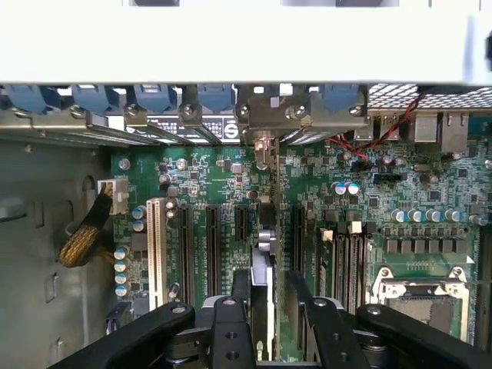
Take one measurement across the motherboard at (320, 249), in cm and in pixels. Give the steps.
Physical size ≈ 27.1 cm
Opposite edges: (115, 256), (479, 244)
Size in pixels = √((479 - 115)² + (256 - 244)²) = 364 px
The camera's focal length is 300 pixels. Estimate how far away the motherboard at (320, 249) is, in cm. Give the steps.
Distance from the camera = focal length × physical size / size in pixels = 300 × 27.1 / 364 = 22.3 cm
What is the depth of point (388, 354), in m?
0.092
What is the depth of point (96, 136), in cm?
14.3
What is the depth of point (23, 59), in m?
0.066
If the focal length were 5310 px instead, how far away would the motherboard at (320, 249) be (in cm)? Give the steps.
Distance from the camera = focal length × physical size / size in pixels = 5310 × 27.1 / 364 = 395.3 cm
